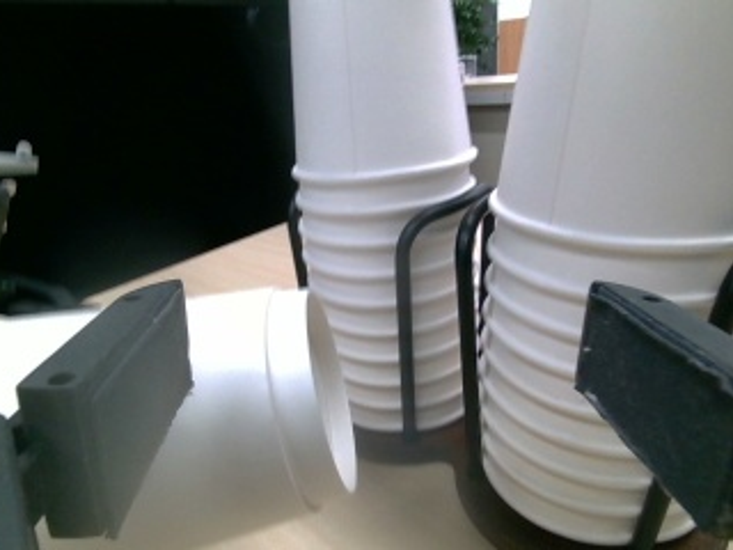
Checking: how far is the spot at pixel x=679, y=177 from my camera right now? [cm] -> 13.7 centimeters
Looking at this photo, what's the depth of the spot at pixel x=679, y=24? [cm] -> 12.6 centimeters
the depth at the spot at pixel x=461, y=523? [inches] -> 8.4 inches
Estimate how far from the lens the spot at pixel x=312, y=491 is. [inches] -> 5.0 inches
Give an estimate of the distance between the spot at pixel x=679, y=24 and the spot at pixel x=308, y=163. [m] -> 0.141 meters
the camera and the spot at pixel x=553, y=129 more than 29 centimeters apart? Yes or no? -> no
